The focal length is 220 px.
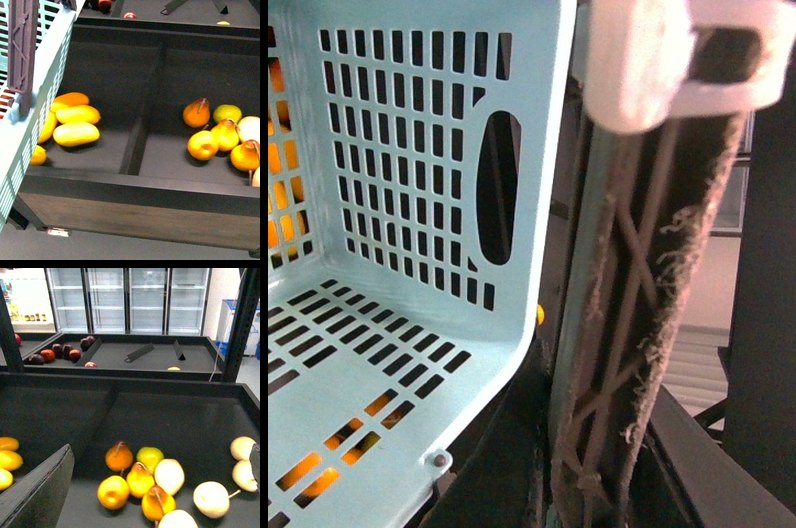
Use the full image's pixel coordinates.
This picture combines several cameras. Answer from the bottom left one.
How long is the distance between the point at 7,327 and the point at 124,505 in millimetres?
956

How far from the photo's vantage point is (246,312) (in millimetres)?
823

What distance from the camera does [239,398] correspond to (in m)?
0.93

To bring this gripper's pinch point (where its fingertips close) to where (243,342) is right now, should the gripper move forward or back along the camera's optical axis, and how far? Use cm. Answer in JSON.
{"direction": "forward", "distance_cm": 79.8}

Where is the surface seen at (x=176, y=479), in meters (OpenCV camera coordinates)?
(0.113, 0.198, 0.511)

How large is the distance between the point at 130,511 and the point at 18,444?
0.43 metres

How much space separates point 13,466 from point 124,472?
302 mm

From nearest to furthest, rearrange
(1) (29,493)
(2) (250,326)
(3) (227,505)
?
(1) (29,493) < (3) (227,505) < (2) (250,326)

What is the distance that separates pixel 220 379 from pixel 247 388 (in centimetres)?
13.8

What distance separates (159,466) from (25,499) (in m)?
0.52

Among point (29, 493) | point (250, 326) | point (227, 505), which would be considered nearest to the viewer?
point (29, 493)

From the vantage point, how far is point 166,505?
0.44m

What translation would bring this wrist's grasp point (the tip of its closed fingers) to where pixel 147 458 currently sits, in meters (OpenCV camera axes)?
(0.036, 0.141, 0.486)

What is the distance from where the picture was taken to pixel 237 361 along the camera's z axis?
0.94m

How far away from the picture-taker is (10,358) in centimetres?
107.5

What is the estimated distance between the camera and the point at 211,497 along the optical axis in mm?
454

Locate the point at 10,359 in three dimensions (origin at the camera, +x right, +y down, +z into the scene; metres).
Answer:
(-0.583, -0.190, 1.077)

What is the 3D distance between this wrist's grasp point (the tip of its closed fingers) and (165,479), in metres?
0.45

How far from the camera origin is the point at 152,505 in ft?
1.43

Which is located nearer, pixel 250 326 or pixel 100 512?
pixel 100 512

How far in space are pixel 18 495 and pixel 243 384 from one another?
1.01 meters

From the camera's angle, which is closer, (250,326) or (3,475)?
(3,475)

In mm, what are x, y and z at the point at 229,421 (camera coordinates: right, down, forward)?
(377, 92, 801)

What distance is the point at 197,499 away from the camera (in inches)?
18.32

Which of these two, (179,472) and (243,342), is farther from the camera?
(243,342)

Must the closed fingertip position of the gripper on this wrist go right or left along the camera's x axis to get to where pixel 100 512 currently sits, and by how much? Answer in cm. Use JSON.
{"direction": "left", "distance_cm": 7.8}

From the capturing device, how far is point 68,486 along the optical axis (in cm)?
9.5
